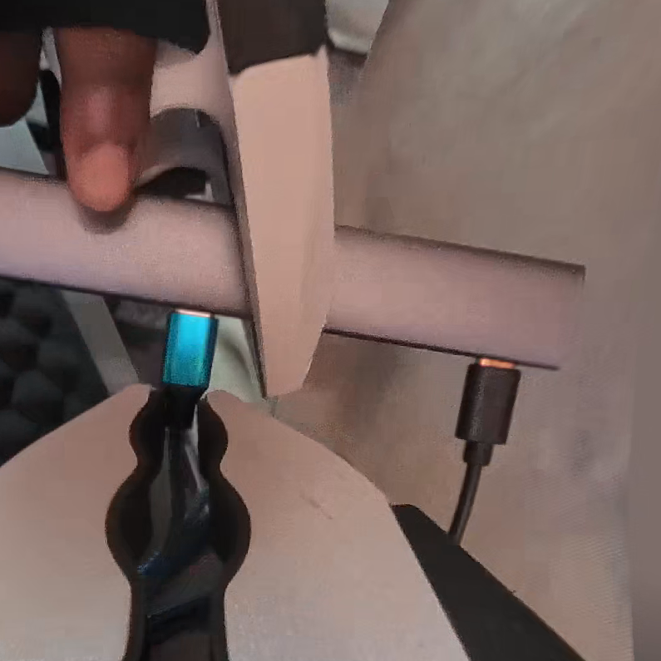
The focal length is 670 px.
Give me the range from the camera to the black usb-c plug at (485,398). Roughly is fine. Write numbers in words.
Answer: Six inches.
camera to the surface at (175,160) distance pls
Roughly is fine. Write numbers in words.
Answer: Five inches.
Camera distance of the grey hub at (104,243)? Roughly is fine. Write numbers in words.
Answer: Five inches.
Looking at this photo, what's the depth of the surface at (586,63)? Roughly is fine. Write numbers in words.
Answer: Nine inches.
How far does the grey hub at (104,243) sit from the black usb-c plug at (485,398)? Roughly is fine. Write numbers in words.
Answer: Three inches.
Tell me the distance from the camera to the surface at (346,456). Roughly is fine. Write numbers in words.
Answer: Ten inches.
